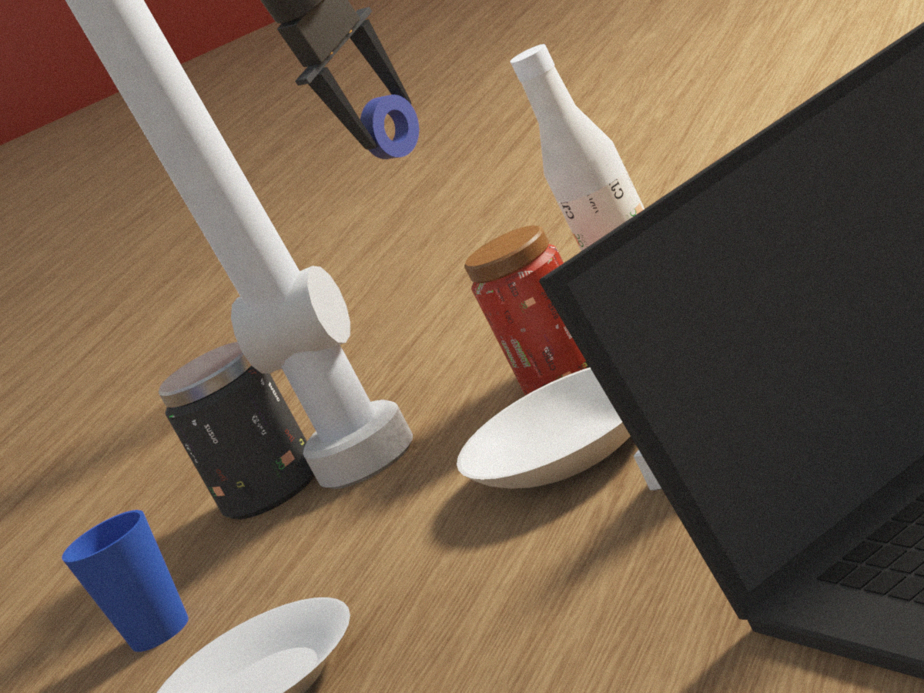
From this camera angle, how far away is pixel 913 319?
1.109 m

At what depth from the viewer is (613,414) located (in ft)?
4.685

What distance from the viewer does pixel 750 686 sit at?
100.5 cm

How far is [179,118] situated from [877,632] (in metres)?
0.724

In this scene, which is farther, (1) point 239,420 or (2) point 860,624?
(1) point 239,420

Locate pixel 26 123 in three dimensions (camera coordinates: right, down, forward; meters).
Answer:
(-1.214, -0.621, 5.579)

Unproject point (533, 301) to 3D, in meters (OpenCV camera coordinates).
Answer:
(0.053, -0.034, 1.497)

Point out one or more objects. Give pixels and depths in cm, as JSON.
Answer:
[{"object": "jar", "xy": [236, 432], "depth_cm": 158.4}]

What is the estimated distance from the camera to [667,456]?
3.415 ft

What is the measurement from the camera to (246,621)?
4.430ft

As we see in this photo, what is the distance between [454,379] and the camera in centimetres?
169.4

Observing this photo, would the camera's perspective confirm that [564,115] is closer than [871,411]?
No

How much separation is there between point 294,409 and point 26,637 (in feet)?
1.155

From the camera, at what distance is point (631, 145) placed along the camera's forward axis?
215.5cm

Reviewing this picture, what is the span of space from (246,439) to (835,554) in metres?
0.642

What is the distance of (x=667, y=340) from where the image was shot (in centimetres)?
104.7

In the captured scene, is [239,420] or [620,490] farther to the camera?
[239,420]

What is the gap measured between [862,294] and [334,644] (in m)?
0.396
